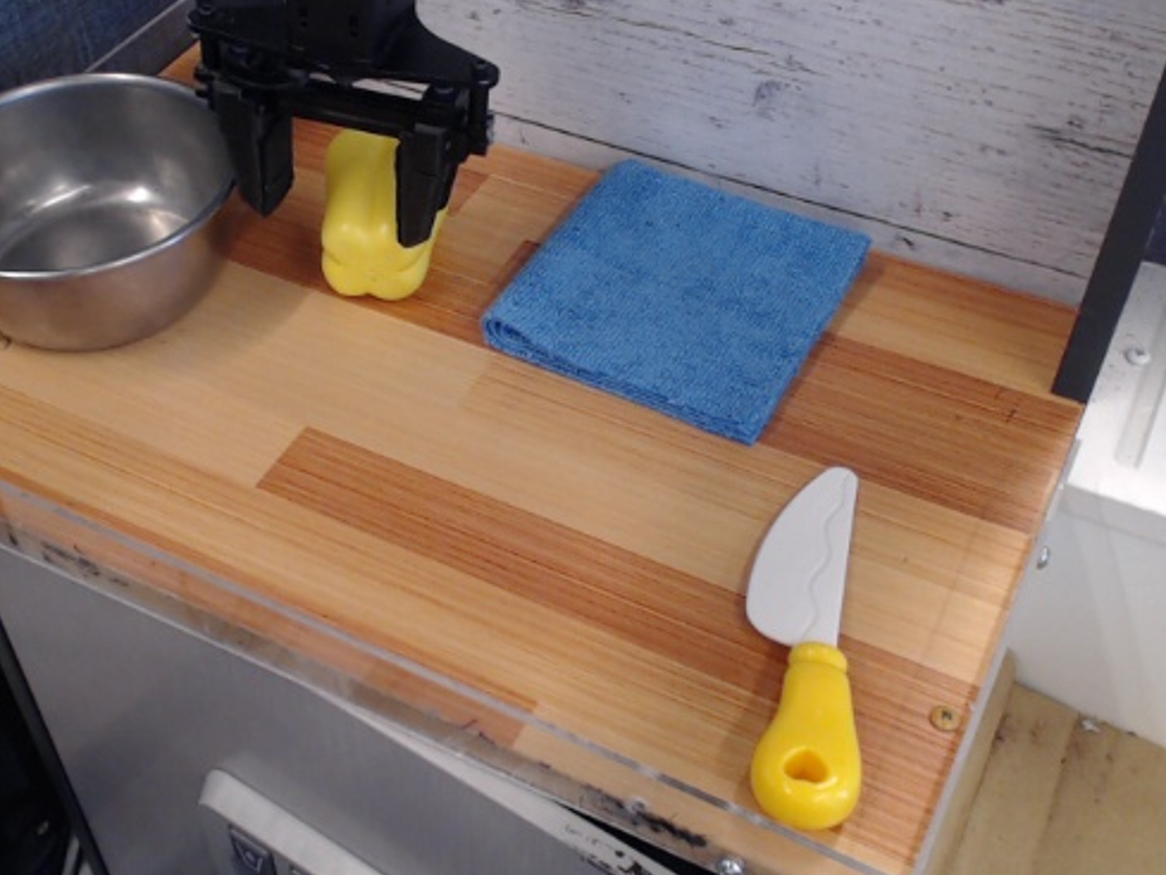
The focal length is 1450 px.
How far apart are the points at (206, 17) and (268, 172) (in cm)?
5.6
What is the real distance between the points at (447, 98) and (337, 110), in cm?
3.8
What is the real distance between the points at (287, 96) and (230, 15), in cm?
3.1
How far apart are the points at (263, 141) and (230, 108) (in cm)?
1.8
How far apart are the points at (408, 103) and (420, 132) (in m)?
0.018
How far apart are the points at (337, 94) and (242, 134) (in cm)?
3.5
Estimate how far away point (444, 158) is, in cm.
46.5
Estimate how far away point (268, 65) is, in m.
0.482
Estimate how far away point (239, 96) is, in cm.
46.8
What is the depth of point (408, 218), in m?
0.484
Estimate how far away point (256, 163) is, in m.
0.486
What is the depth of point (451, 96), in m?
0.462
